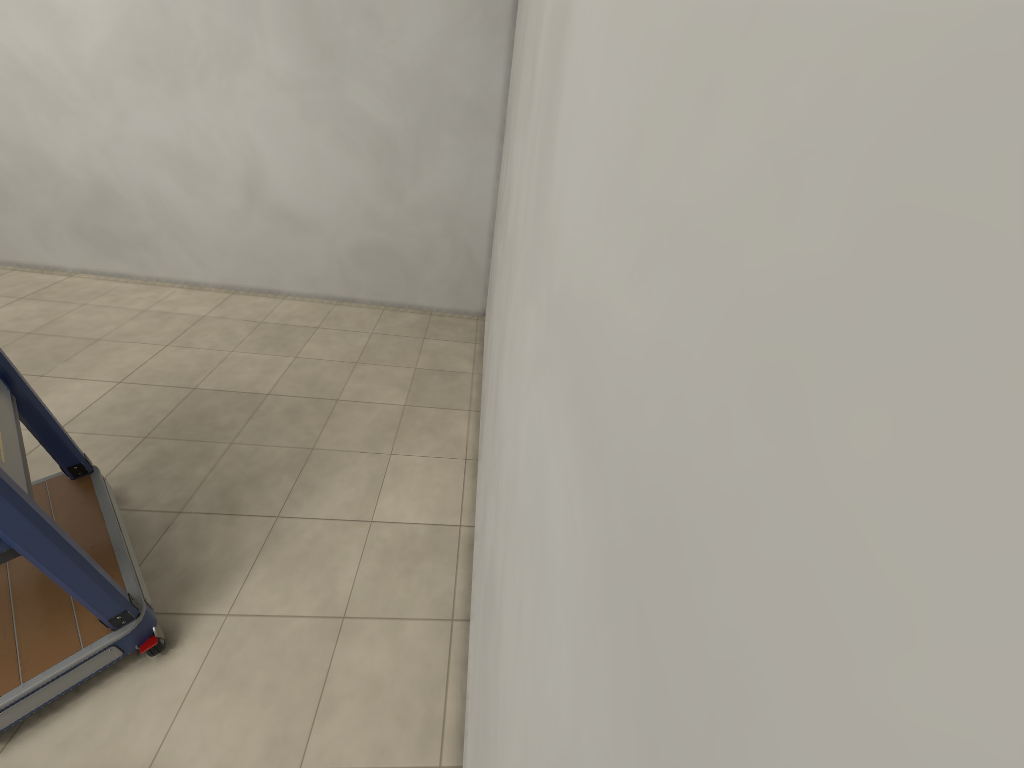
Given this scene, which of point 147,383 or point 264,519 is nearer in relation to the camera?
point 264,519

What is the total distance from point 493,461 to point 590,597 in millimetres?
606

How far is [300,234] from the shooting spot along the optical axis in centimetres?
221.2

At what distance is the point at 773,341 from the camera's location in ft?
0.25

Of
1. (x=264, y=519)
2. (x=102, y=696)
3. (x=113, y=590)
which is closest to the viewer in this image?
(x=113, y=590)

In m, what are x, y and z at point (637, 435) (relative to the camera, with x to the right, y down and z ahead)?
(0.043, 0.018, 0.133)

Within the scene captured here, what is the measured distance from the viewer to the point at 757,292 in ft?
0.27

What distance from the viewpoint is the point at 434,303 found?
2.50m

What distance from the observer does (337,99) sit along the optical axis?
6.040 feet

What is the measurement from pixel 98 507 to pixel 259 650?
60.0 centimetres

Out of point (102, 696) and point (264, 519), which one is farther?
point (264, 519)

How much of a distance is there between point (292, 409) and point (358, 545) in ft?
2.46

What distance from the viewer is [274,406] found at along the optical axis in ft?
5.45

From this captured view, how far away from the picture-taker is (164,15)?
1648mm

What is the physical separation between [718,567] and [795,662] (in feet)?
0.07

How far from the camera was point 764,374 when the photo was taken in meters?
0.08

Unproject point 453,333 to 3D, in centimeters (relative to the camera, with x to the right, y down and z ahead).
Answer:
(-35.6, -30.8, 234.3)

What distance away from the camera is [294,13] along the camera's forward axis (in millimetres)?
1657

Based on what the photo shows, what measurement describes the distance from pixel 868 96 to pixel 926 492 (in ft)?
0.20

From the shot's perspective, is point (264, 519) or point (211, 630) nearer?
point (211, 630)

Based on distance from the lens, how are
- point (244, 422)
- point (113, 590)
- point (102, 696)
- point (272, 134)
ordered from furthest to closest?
point (272, 134), point (244, 422), point (102, 696), point (113, 590)

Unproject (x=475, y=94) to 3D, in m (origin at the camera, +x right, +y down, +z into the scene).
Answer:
(-0.175, -1.389, 1.846)

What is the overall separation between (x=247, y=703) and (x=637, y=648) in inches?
48.00
